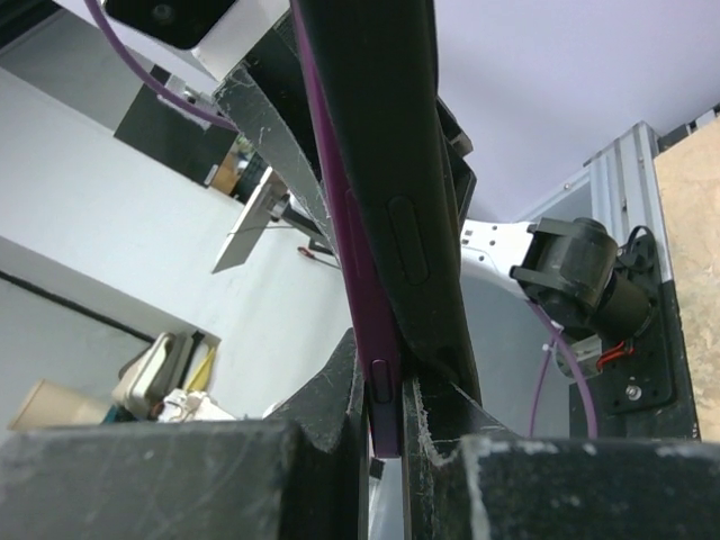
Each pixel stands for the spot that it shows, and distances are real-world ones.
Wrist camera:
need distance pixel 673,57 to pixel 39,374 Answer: 2.784 m
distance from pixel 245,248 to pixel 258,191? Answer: 0.202 m
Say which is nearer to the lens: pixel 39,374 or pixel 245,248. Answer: pixel 245,248
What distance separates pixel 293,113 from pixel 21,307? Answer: 2.866 m
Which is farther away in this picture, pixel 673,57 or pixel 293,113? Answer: pixel 673,57
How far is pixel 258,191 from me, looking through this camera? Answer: 1.192 m
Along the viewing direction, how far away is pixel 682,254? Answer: 0.475 m
